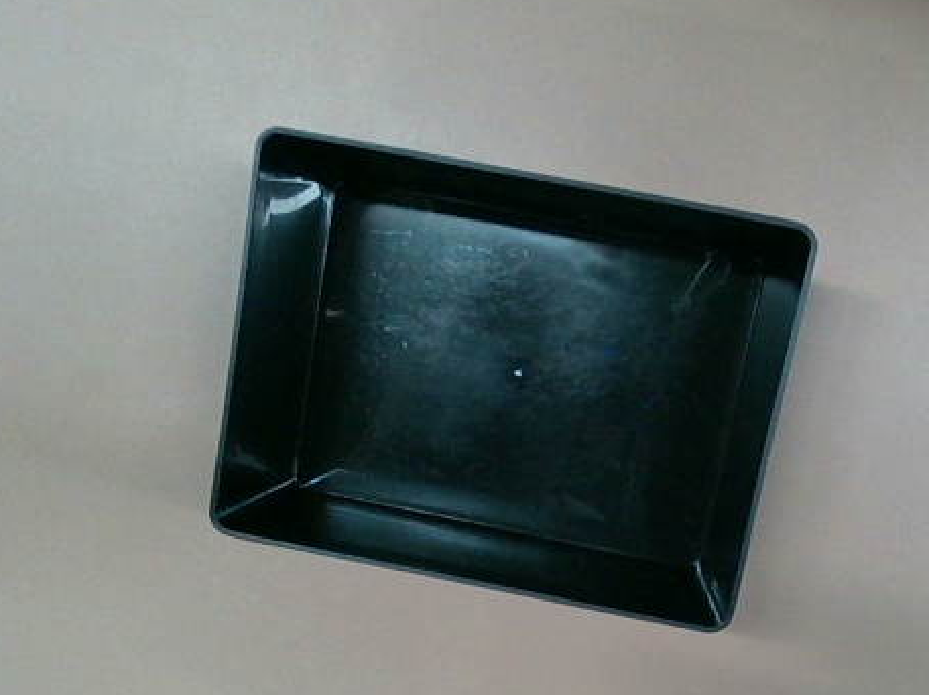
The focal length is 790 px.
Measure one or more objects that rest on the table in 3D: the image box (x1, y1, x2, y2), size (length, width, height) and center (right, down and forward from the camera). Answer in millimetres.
- black plastic tray: [211, 130, 813, 630], [329, 246, 87], [33, 22, 512] mm

